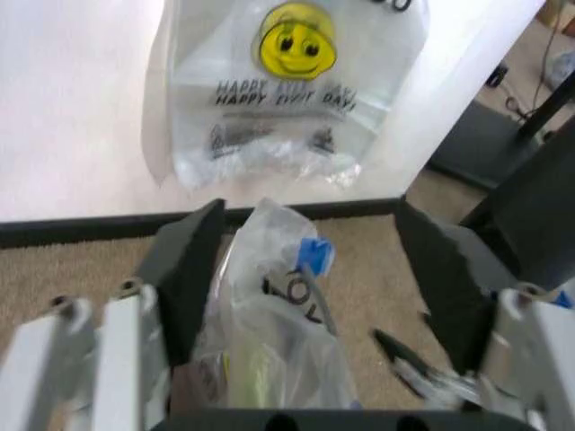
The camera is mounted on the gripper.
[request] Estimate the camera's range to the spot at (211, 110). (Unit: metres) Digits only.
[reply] 0.389
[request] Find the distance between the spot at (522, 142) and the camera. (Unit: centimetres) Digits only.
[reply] 130.7
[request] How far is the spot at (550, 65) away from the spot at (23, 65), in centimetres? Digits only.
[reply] 290.9
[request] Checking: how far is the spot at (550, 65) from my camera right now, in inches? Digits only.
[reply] 82.8
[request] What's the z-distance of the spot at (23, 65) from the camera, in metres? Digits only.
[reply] 0.336
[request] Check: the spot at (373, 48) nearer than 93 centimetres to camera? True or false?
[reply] True.
